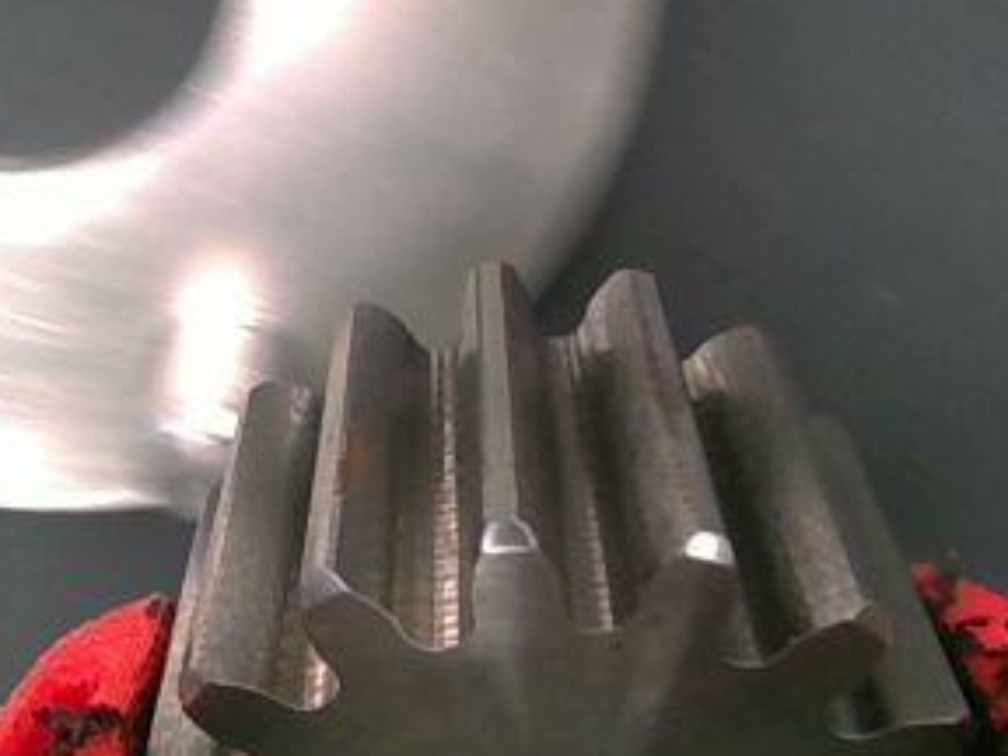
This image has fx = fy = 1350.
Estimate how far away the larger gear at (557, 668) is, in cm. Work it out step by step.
True size ≈ 4.4 cm
Endpoints: (169, 678), (946, 658)
Size in the image = √((946 − 169)² + (678 − 658)²) = 777 px
Distance from the camera = focal length × true size / size in the image = 1350 × 4.4 / 777 = 7.6 cm
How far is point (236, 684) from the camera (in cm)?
7.2
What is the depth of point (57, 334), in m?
0.160
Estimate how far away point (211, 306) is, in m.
0.160
